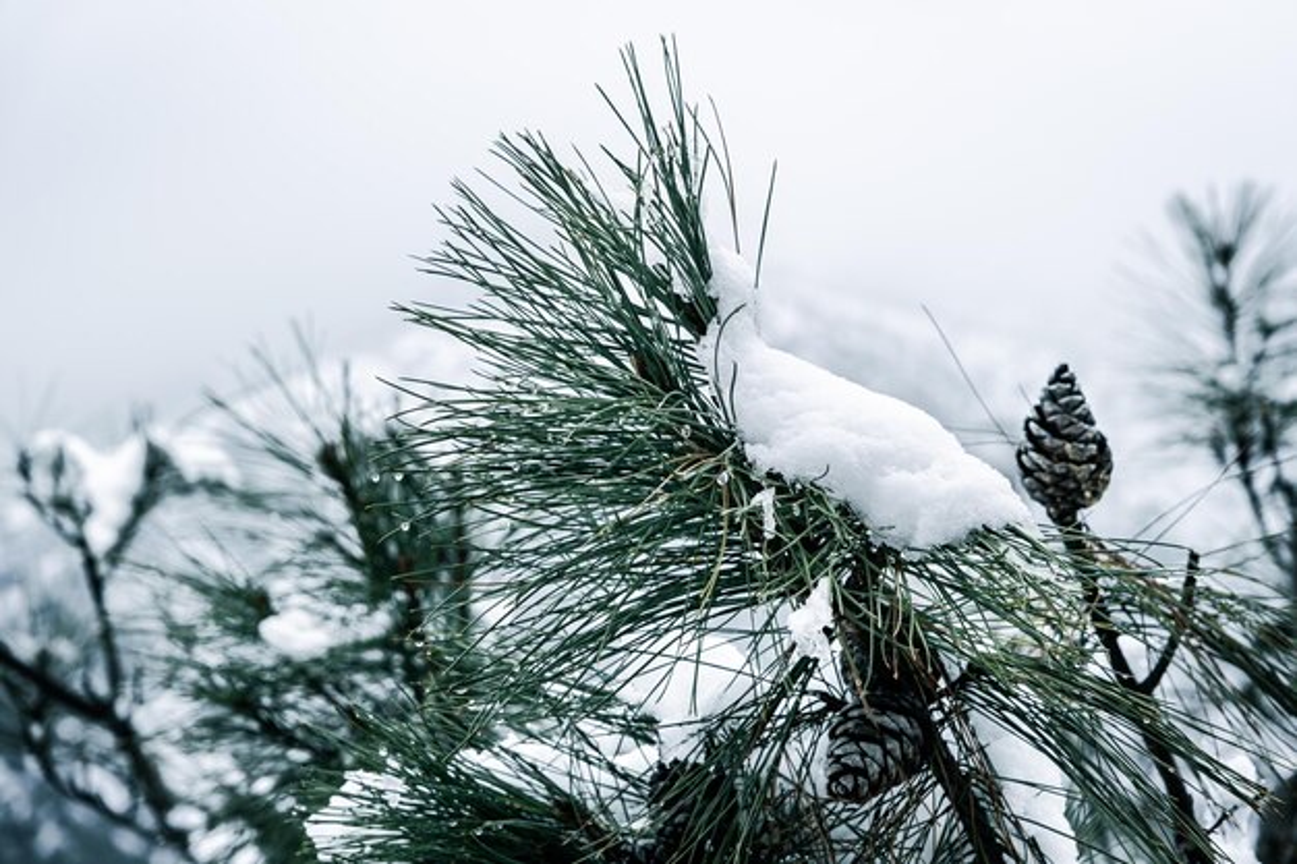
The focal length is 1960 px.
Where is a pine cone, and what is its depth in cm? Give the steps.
Position in the image: (875, 730)
Opposite edges: (869, 798), (879, 653)
Span in the image = √((879 − 869)² + (798 − 653)²) = 145 px
Real span ≈ 5.6 cm
Depth = focal length × real span ÷ span in the image = 1960 × 5.6 ÷ 145 = 75.7 cm
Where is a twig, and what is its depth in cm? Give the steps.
Position in the image: (1175, 630)
Opposite edges: (1150, 693), (1196, 554)
Span in the image = √((1196 − 1150)² + (693 − 554)²) = 146 px
Real span ≈ 6.3 cm
Depth = focal length × real span ÷ span in the image = 1960 × 6.3 ÷ 146 = 84.6 cm
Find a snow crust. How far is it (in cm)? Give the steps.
Position in the image: (844, 434)
Opposite edges: (707, 334), (1001, 525)
Span in the image = √((1001 − 707)² + (525 − 334)²) = 351 px
Real span ≈ 13.5 cm
Depth = focal length × real span ÷ span in the image = 1960 × 13.5 ÷ 351 = 75.4 cm
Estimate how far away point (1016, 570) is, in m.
0.745
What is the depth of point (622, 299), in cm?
80.1
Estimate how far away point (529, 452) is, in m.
0.779
